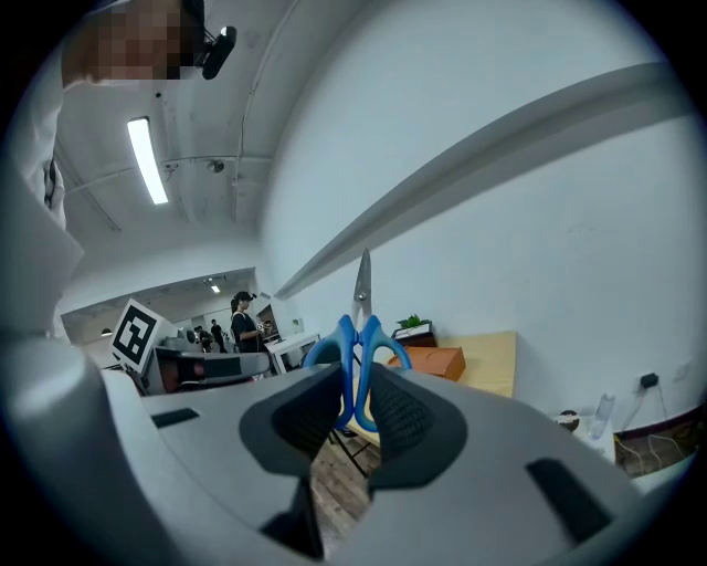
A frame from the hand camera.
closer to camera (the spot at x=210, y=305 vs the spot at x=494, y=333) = spot at x=494, y=333
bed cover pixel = Not visible.
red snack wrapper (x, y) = Red snack wrapper not visible.
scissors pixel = x=358, y=335
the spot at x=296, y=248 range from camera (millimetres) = 1641
